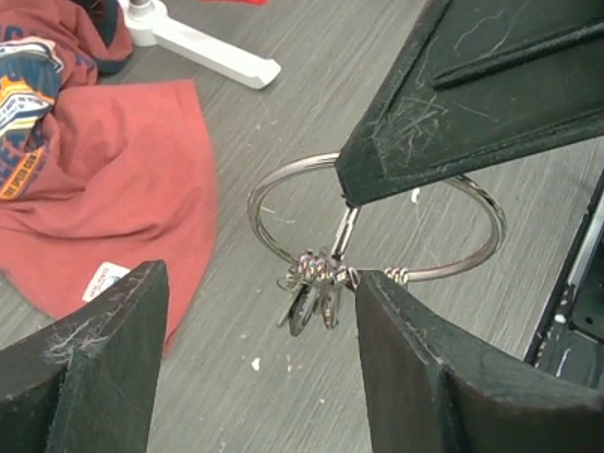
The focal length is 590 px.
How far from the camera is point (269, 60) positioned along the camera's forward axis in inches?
25.46

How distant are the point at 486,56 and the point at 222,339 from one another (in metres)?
0.41

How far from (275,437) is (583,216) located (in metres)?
0.36

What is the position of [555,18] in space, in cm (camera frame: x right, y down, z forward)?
(6.0, -4.9, 14.0)

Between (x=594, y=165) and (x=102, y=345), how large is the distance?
0.62 m

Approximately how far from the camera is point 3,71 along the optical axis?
541 millimetres

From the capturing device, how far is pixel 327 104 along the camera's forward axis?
64.4 cm

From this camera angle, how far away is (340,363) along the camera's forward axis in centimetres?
50.4

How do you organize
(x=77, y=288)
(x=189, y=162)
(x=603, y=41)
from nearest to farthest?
(x=603, y=41) → (x=77, y=288) → (x=189, y=162)

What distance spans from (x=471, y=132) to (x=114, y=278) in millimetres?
437

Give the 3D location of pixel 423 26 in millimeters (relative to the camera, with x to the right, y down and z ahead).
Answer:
(29, -48, 142)

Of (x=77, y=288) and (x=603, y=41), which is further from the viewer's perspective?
(x=77, y=288)

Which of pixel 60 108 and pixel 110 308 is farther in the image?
pixel 60 108

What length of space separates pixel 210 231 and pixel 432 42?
1.407 ft

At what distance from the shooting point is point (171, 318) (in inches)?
20.16

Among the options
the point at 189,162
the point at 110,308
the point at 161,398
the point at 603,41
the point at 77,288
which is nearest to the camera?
the point at 110,308

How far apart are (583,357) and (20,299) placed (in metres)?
0.50

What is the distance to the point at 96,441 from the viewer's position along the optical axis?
0.289 feet

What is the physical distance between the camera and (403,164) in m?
0.15

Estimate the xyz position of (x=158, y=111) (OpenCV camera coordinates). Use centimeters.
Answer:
(-14.9, -11.8, 59.5)

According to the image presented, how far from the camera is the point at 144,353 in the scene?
0.393ft

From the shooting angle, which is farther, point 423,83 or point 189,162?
point 189,162

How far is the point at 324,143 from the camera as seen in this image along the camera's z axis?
61.8cm
